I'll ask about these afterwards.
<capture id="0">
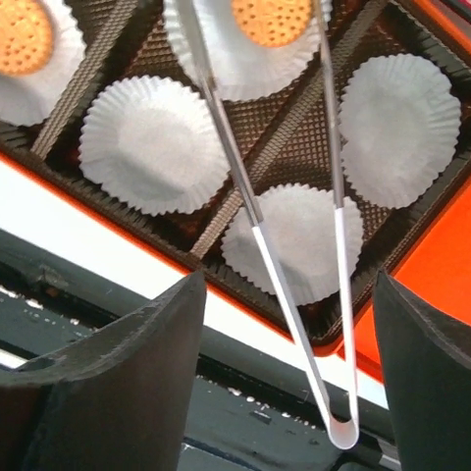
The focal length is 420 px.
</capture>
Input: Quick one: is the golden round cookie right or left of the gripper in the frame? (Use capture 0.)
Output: Left.
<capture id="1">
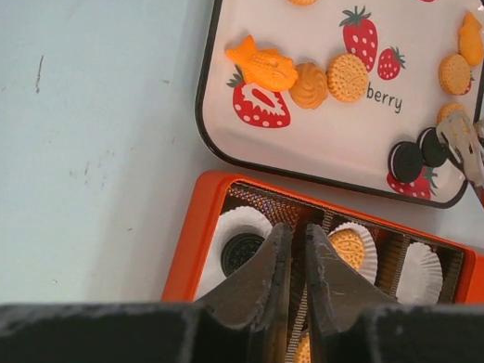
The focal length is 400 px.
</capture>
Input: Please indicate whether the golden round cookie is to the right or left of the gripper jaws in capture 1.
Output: Right.
